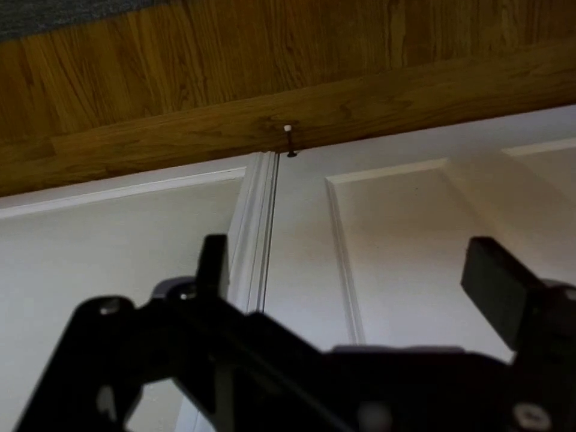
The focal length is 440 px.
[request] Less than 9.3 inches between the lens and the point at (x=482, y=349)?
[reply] No.
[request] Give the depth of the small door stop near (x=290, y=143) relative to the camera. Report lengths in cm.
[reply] It's about 112.8 centimeters away.
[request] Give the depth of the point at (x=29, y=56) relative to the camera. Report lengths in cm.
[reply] Depth: 105.7 centimeters.
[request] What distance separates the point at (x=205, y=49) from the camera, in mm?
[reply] Somewhere near 1047 millimeters.
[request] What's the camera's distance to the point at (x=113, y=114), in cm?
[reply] About 112.4 centimeters.
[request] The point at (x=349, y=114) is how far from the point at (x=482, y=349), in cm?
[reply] I get 76.0 centimeters.
